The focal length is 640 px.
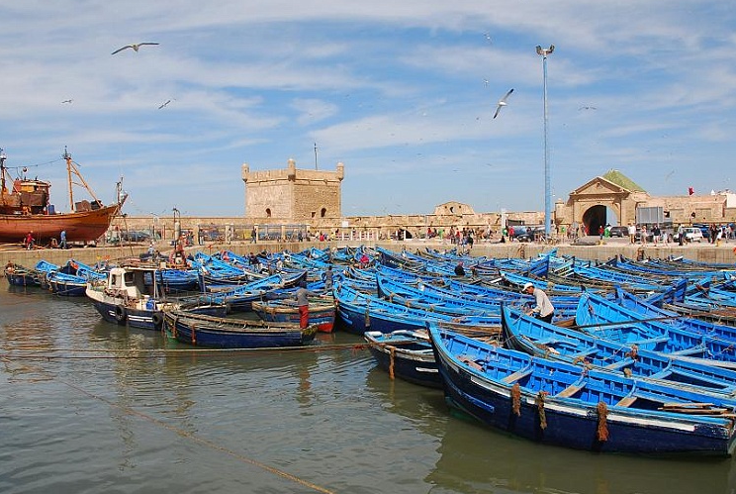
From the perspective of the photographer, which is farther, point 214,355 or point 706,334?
point 214,355

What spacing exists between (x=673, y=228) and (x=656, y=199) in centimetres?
497

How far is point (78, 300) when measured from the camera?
29932mm

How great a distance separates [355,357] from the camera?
54.1 ft

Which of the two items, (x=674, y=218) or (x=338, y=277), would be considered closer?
(x=338, y=277)

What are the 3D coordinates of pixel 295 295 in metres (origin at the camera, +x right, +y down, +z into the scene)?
(-2.48, 1.66, 21.74)

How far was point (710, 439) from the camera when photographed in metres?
8.61

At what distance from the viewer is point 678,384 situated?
378 inches

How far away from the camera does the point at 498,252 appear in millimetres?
40305

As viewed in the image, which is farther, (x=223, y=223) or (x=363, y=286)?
(x=223, y=223)

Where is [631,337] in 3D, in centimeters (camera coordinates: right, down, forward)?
(565, 193, 1363)

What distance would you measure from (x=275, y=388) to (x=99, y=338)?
911cm

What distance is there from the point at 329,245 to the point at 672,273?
28065 mm

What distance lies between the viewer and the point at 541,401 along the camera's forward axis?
9.51 m

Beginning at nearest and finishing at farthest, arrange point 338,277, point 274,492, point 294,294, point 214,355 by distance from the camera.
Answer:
point 274,492, point 214,355, point 294,294, point 338,277

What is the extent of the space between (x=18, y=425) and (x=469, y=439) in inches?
319

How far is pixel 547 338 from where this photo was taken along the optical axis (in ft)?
43.0

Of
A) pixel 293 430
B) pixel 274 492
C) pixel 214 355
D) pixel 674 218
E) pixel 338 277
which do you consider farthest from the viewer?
pixel 674 218

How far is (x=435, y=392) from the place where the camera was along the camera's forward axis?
12947 mm

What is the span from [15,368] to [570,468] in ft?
44.7

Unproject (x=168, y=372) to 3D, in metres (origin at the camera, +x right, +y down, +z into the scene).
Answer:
(-4.82, 3.04, 15.44)

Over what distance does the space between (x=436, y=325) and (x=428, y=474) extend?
480 cm

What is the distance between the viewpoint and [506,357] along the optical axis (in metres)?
11.9
